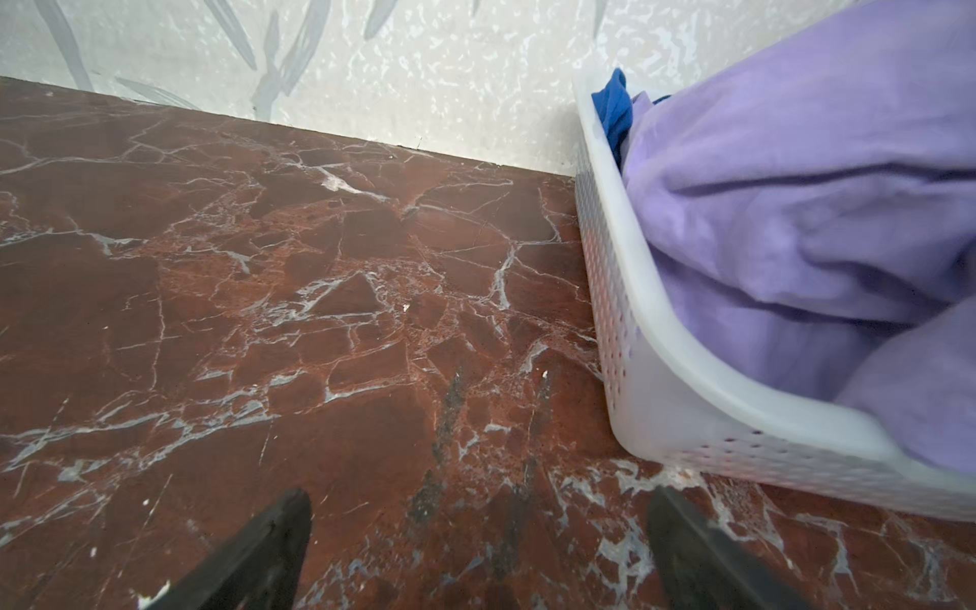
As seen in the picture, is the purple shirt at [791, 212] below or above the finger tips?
above
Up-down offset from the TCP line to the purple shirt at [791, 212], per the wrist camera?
6.3 centimeters up
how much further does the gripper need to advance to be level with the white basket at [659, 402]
about 4.4 centimeters
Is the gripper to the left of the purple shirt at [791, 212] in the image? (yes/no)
yes
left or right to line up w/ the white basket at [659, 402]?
right
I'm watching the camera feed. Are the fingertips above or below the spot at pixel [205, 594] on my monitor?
above
